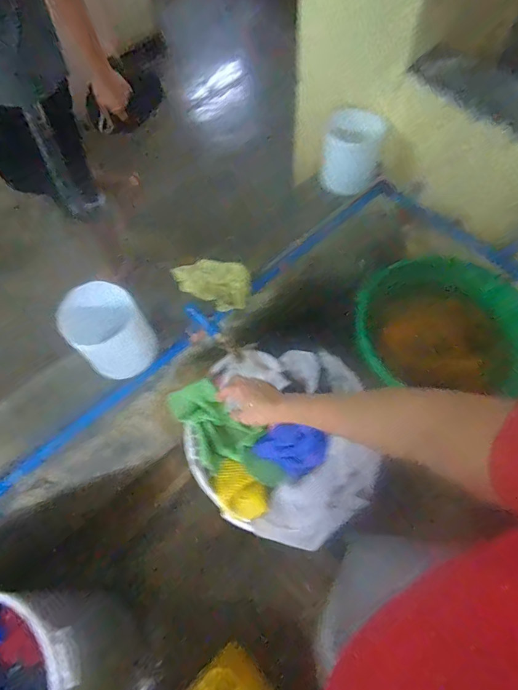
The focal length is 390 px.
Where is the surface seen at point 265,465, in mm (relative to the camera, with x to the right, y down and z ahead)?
(14, 267, 862)

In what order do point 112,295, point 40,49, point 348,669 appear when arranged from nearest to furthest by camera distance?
point 348,669, point 112,295, point 40,49

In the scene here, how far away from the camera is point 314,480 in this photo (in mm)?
842

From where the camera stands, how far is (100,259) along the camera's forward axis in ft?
5.682

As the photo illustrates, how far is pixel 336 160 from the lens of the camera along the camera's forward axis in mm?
1099

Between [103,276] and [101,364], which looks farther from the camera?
[103,276]

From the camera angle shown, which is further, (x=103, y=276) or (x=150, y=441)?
(x=103, y=276)

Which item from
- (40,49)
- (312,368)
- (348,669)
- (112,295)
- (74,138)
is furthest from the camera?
(74,138)

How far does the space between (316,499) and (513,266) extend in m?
0.820

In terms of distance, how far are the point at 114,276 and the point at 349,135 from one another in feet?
3.942

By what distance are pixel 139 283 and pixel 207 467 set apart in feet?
3.987

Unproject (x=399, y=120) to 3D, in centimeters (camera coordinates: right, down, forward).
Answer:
(40.8, -65.1, 113.4)

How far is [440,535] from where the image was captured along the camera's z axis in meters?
0.749

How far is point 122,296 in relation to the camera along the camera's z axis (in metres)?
0.812

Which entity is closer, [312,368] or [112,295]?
[112,295]

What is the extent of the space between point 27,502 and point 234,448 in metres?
0.580

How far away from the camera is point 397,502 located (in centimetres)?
79.1

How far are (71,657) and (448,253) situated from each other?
52.89 inches

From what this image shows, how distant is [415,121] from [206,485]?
110.9 centimetres

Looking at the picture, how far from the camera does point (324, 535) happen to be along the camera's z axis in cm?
80.9

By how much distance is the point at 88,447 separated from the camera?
1.108 metres

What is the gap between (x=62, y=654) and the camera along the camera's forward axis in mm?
752

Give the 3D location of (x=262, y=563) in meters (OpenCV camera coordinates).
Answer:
(0.013, 0.725, 1.296)
